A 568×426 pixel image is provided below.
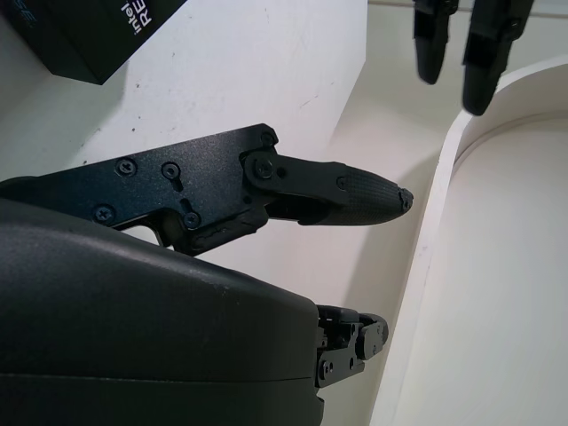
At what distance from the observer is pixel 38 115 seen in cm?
20.8

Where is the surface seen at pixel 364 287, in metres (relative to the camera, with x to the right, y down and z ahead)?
(0.186, 0.187, 0.891)

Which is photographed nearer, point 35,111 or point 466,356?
point 35,111

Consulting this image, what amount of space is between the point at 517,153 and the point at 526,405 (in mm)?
699

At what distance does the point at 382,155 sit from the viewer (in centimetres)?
111.8

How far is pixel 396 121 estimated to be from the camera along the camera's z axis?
1.18 meters

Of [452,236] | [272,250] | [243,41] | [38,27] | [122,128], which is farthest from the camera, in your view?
[452,236]

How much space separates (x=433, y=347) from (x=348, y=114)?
0.80 metres

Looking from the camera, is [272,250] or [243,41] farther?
[272,250]

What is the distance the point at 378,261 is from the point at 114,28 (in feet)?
2.73

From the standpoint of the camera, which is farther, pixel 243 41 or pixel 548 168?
pixel 548 168

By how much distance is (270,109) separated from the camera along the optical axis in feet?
1.62

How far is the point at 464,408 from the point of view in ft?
2.29

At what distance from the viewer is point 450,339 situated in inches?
30.53

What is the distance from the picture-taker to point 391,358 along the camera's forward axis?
2.025 feet

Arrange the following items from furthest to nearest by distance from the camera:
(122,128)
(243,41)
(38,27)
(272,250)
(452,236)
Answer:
(452,236), (272,250), (243,41), (122,128), (38,27)

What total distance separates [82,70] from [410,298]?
2.083ft

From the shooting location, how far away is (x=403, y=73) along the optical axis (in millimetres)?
1296

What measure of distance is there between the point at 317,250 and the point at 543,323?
544mm

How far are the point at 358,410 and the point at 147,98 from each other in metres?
0.75

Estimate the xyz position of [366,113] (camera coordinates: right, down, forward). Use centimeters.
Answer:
(26.1, -35.2, 121.8)

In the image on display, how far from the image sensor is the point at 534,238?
883 mm

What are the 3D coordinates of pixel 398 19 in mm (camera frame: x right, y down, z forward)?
(454, -827, 1475)
